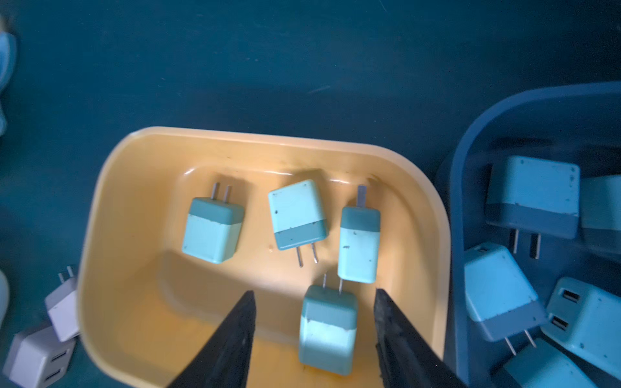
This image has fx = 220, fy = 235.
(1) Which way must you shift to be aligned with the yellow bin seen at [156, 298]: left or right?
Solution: With respect to the fingers, the yellow bin seen at [156, 298] is located on the left.
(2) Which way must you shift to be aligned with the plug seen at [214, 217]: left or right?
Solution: With respect to the fingers, the plug seen at [214, 217] is located on the left.
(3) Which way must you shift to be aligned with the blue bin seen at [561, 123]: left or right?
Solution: With respect to the fingers, the blue bin seen at [561, 123] is located on the right.
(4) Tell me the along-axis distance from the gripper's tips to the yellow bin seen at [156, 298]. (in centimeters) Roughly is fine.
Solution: Measured along the approach axis, the fingertips are short of the yellow bin seen at [156, 298] by 7 cm.
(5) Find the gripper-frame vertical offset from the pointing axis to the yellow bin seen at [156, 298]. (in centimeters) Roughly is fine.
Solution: In the gripper's frame, the vertical correction needed to align with the yellow bin seen at [156, 298] is 9 cm down.
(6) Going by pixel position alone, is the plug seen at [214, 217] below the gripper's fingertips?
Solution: No.
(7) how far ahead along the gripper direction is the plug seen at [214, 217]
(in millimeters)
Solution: Looking down the gripper's axis, the fingertips are behind the plug seen at [214, 217] by 89 mm.
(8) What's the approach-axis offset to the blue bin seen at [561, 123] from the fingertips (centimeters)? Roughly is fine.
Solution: Only counting the approach direction, the blue bin seen at [561, 123] is forward of the fingertip plane by 8 cm.
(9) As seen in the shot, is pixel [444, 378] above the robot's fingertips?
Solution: No.
